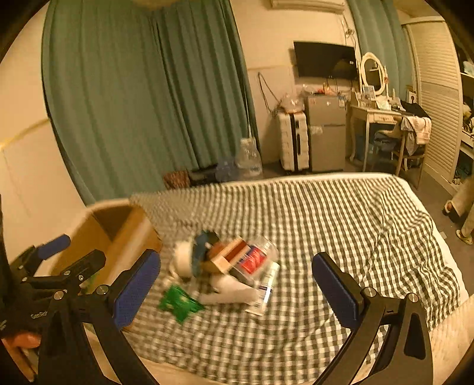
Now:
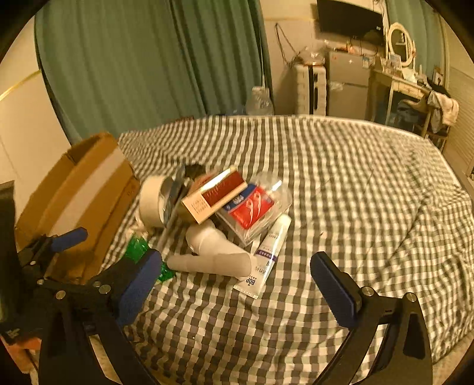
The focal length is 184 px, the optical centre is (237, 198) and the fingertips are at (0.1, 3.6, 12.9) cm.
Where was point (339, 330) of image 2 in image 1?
[317, 328]
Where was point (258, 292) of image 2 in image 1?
[262, 311]
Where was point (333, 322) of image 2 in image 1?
[312, 324]
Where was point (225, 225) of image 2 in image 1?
[236, 273]
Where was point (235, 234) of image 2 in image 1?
[244, 278]
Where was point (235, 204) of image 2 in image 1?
[242, 259]
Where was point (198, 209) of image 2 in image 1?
[222, 265]
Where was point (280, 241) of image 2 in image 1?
[274, 279]
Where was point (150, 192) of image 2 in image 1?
[184, 255]
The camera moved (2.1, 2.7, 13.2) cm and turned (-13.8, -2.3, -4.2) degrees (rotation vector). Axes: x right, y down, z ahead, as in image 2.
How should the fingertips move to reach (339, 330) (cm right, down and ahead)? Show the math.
In image 1: (317, 328)
Lens distortion: too large to triangulate
Depth by eye ≈ 13.6 cm
Right of the camera ≈ 11.0 cm
Down from the camera ≈ 14.2 cm
From the fingertips = (right, down, depth) - fingertips = (11.0, 14.2, 13.6) - (0.1, 3.6, 12.9) = (10.9, 10.6, 0.7) cm
Is that point where the fingertips would close? no
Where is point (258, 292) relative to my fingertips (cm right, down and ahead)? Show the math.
In image 1: (262, 311)
Lens distortion: too large to triangulate
Depth by eye ≈ 18.9 cm
Right of the camera ≈ 2.4 cm
Down from the camera ≈ 10.7 cm
From the fingertips = (right, down, depth) - fingertips = (2.4, 10.7, 18.9) - (0.1, 3.6, 12.9) = (2.3, 7.1, 6.0) cm
Is that point where the fingertips would close? no
